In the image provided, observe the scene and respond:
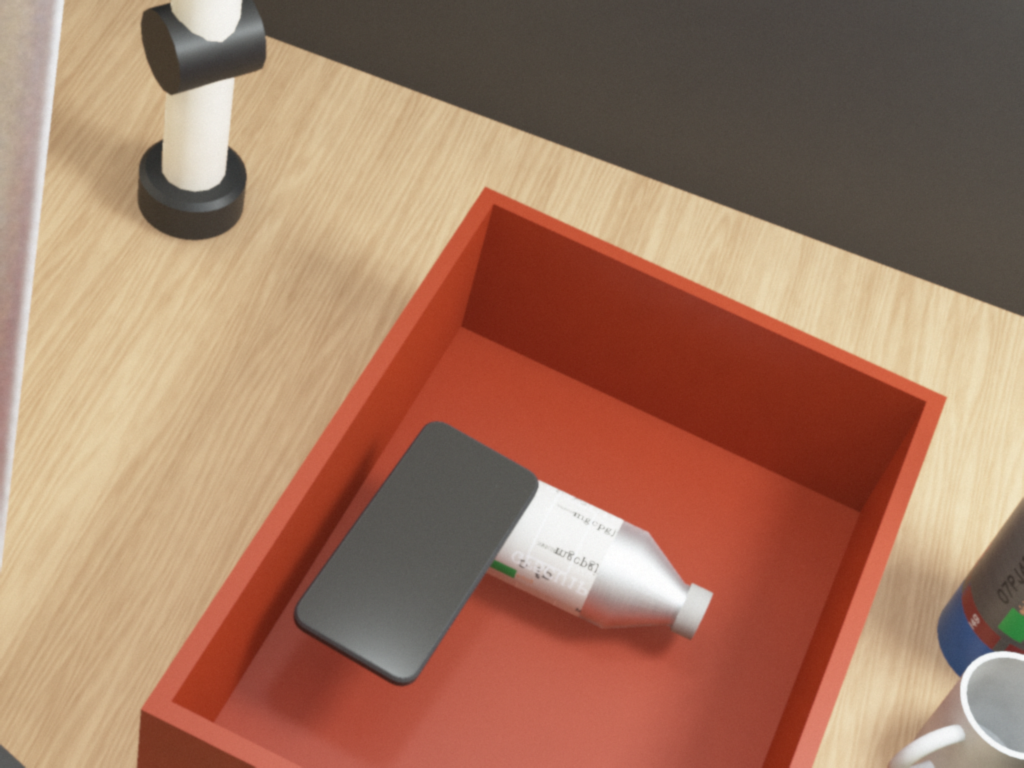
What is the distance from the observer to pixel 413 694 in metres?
1.039

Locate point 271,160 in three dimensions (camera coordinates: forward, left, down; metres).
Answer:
(1.269, 0.163, -0.152)

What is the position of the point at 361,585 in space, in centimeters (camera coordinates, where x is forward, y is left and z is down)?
(100.0, 8.0, 10.8)

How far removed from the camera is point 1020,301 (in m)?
1.303

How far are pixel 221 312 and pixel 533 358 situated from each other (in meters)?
0.200

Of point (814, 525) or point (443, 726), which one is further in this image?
point (814, 525)

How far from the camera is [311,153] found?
4.198 feet

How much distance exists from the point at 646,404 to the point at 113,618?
1.183 ft

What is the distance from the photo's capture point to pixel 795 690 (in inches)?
41.88

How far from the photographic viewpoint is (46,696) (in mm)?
1000

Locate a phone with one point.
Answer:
(416, 553)

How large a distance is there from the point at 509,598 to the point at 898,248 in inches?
16.09

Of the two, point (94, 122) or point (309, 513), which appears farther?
point (94, 122)

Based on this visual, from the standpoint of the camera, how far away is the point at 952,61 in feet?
3.858

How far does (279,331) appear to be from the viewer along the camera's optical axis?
118.0 centimetres

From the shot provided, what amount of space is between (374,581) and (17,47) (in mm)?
580

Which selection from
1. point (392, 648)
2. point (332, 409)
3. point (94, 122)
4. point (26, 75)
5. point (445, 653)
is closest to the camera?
point (26, 75)

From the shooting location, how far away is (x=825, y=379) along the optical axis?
1.106 meters
